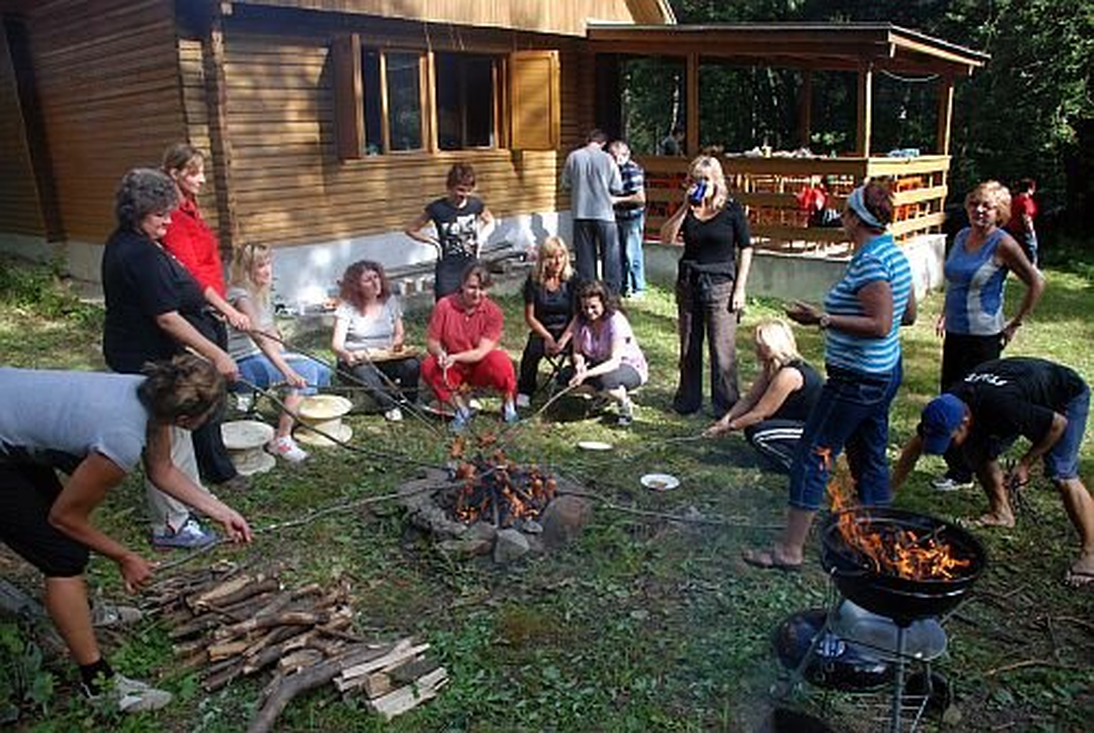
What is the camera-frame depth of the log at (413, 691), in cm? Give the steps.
Edge pixels: (372, 710), (447, 673)
True span parallel to the image plane ≈ 30.0 cm
Apparent span = √((447 - 372)² + (710 - 673)²) = 84 px
Focal length ≈ 880 px
Distance from the camera = focal length · true span / apparent span = 880 · 30.0 / 84 = 314.3 cm
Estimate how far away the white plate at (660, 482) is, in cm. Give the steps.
Edge pixels: (639, 482), (680, 482)
True span parallel to the image plane ≈ 23.0 cm
Apparent span = 680 - 639 = 41 px
Distance from the camera = focal length · true span / apparent span = 880 · 23.0 / 41 = 493.7 cm
